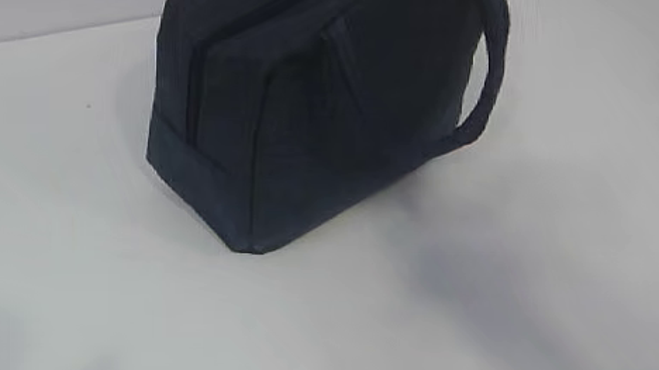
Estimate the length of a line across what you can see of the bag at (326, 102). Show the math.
Physical span ≈ 22.7 cm
Endpoints: (154, 102), (494, 102)
Apparent span = 494 − 154 = 340 px
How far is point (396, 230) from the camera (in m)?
0.529
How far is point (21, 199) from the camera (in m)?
0.558
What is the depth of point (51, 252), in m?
0.523
